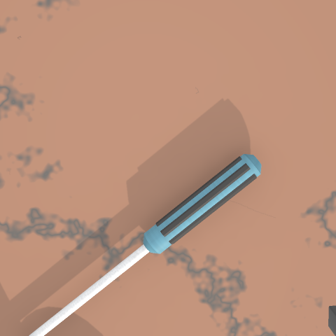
Report the point-to-point distance between point (24, 12) and the screwdriver seen at (173, 226). Answer in millimeters. No need to be exact. Return JSON.
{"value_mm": 108}

Checking: how far is point (282, 307) from my camera right now (millimeters)? No need to be exact. Return JSON.
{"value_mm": 245}

I need to know if the screwdriver seen at (173, 226) is closer than 100 millimeters to the camera. Return JSON.
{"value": false}

Please determine how far apart point (253, 262) and point (194, 13) are. Answer in millimeters. No need to be exact. Return JSON.
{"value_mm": 116}

What's the distance to point (194, 13) from the camera position (millimeters)? No need to be exact. Return JSON.
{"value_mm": 212}

Do you think point (24, 12) or point (253, 262) is closer to the camera? Return JSON.
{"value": "point (24, 12)"}

Report the depth value at point (210, 96). Answer in millimeters. No need to be exact. Return JSON.
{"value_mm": 220}

Please report the distance between the lens and point (144, 176). Answer in millimeters. No need to be exact. Return JSON.
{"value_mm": 225}

